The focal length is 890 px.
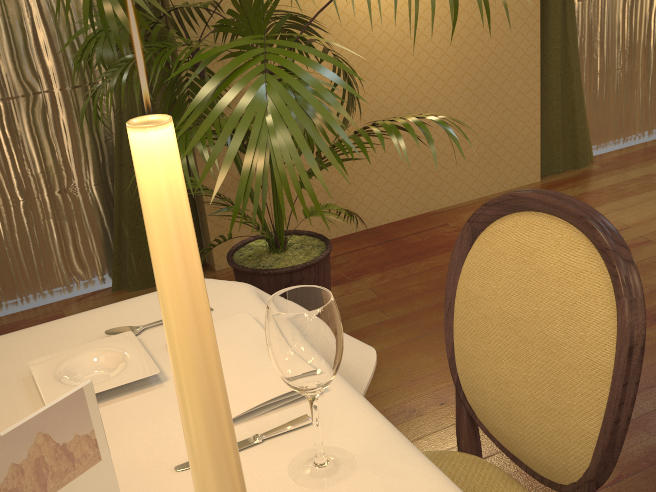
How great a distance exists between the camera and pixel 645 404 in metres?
2.41

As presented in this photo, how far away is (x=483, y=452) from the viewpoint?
229cm

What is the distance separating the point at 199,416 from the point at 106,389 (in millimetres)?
956

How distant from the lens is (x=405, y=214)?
3.94 metres

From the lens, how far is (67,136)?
338 centimetres

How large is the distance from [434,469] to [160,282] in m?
0.79

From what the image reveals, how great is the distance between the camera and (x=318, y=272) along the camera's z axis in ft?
9.48

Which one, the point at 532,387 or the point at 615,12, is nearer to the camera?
the point at 532,387

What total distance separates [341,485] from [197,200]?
2638mm

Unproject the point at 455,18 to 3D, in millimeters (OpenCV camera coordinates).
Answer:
(342, -607, 2384)

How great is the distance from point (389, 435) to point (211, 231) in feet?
8.21

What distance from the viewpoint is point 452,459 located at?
1.51 m

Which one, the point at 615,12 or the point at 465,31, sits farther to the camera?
the point at 615,12

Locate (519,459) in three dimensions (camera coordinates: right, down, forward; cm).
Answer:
(32, 35, 144)

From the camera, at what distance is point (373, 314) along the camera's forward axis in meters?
3.10

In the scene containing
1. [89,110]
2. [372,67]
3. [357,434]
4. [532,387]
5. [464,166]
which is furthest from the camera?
[464,166]

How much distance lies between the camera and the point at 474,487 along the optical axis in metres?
1.41

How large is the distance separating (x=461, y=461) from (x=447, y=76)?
102 inches

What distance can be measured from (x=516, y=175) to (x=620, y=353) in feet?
10.1

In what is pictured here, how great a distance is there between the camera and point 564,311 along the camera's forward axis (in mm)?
1256

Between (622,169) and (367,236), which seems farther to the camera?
(622,169)

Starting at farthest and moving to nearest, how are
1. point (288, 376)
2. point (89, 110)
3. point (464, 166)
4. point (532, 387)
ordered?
point (464, 166)
point (89, 110)
point (532, 387)
point (288, 376)

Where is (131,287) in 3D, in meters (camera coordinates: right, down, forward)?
(-0.76, 0.16, 3.50)
